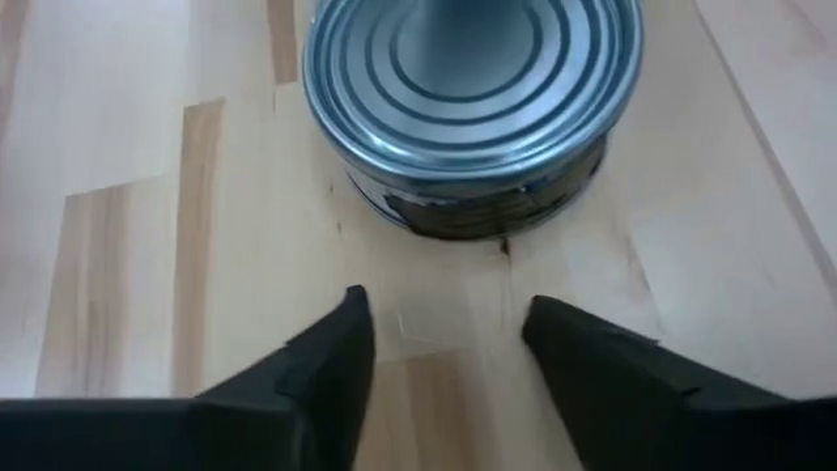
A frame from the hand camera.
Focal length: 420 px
> from the fingertips, is the silver-lidded tin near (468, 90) under 2 cm away
1) No 2) Yes
1
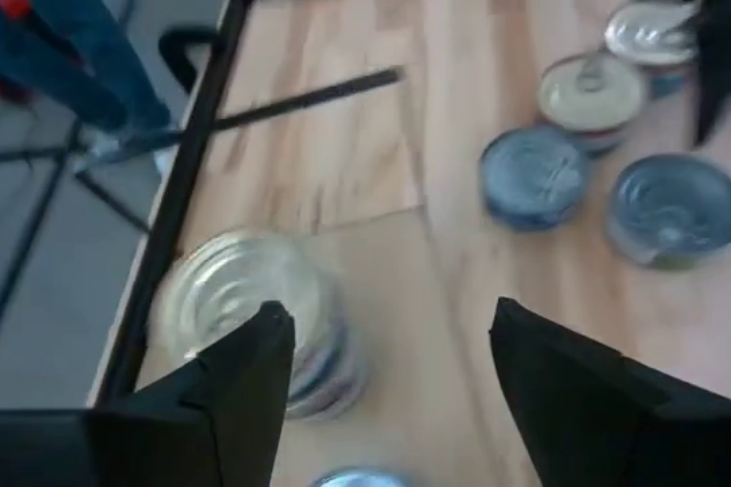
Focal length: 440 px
> from the fingertips, is the blue-labelled tin near (534, 167) under 20 cm away
1) Yes 2) No
2
